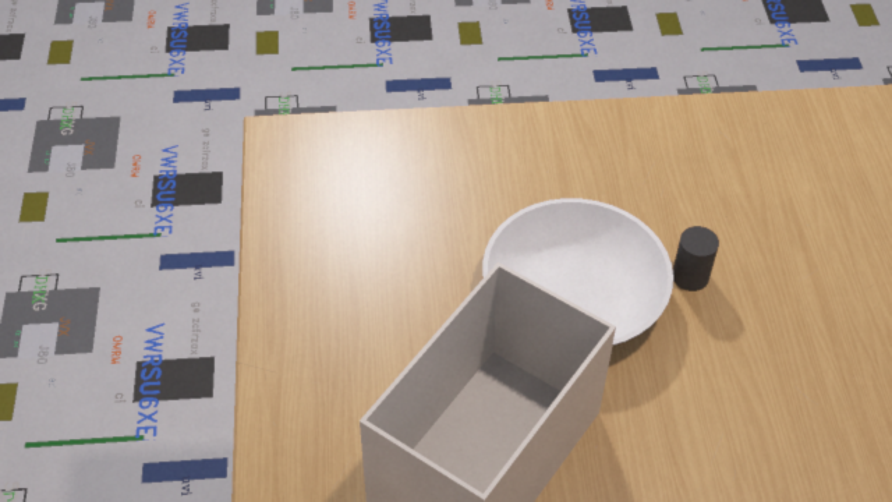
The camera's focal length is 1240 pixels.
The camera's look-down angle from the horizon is 51°.
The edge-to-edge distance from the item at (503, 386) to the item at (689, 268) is 4.2 inches.
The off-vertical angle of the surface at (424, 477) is 0°.
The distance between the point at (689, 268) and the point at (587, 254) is 2.6 inches.
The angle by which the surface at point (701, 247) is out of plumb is 89°.
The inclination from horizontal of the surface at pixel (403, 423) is 90°.
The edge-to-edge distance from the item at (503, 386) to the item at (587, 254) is 0.3 inches.
